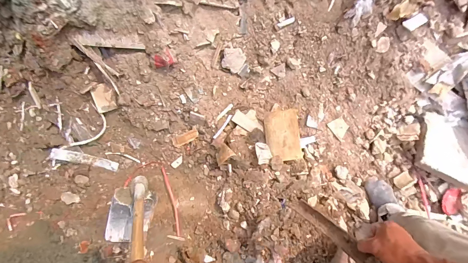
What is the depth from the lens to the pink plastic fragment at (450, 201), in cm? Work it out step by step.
Edge pixels: (451, 187), (451, 215)
True span parallel to the image plane ≈ 10.7 cm
Span in pixels = 215 - 187 = 28 px
Focal length ≈ 270 px
Depth = focal length × true span / span in pixels = 270 × 10.7 / 28 = 103.2 cm
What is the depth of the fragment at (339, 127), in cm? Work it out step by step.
Edge pixels: (327, 123), (342, 140)
True span parallel to the image plane ≈ 9.5 cm
Span in pixels = √((342 - 327)² + (140 - 123)²) = 23 px
Depth = focal length × true span / span in pixels = 270 × 9.5 / 23 = 111.5 cm
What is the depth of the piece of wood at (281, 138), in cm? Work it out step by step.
Edge pixels: (279, 110), (286, 161)
True span parallel to the image plane ≈ 20.1 cm
Span in pixels = √((286 - 279)² + (161 - 110)²) = 51 px
Depth = focal length × true span / span in pixels = 270 × 20.1 / 51 = 106.4 cm
